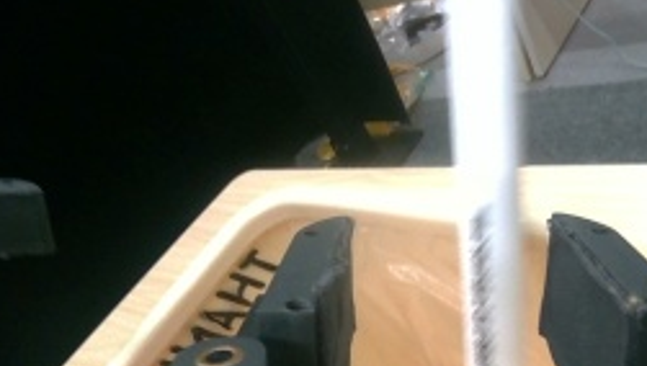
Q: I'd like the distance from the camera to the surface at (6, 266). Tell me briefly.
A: Close to 1197mm.
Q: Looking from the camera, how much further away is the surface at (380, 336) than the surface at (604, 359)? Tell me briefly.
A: About 176mm further away.
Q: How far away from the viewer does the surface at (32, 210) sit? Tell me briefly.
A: I'd estimate 191mm.
